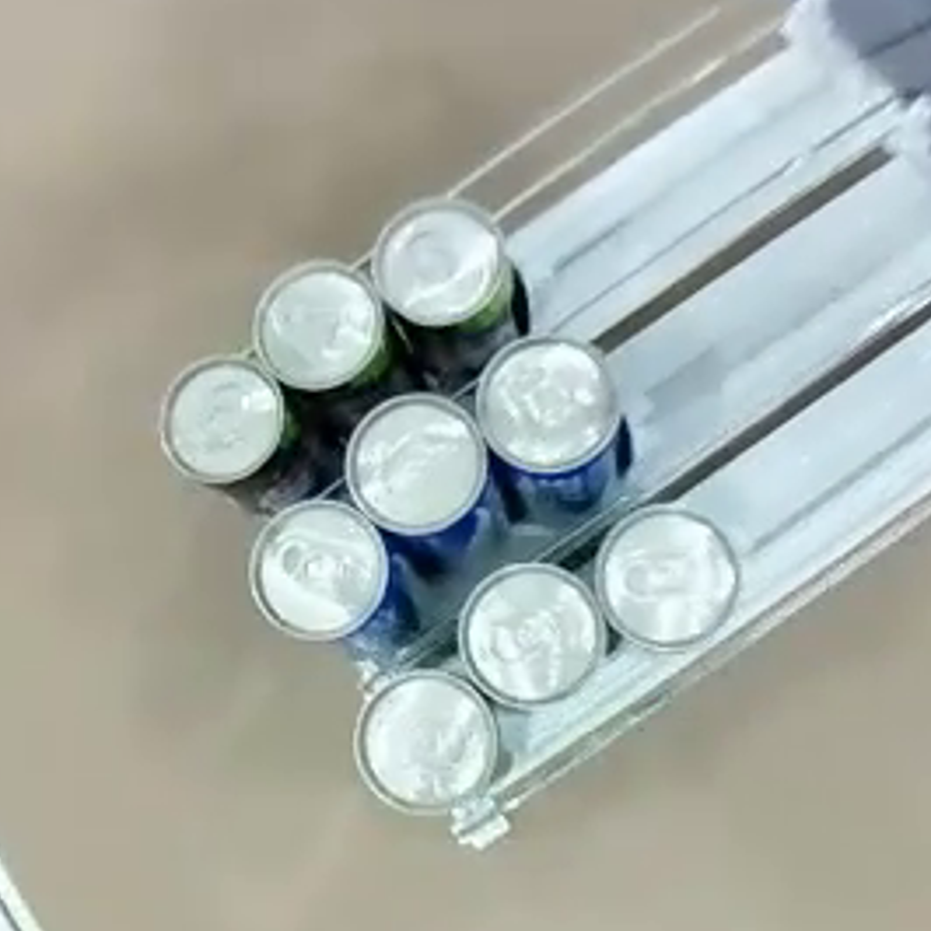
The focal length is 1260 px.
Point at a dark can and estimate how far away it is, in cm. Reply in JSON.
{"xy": [449, 285], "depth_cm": 46.6}
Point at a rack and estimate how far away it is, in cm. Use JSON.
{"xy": [831, 341], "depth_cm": 54.4}
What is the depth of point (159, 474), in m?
0.62
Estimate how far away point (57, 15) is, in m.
0.65
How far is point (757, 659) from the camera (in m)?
0.55
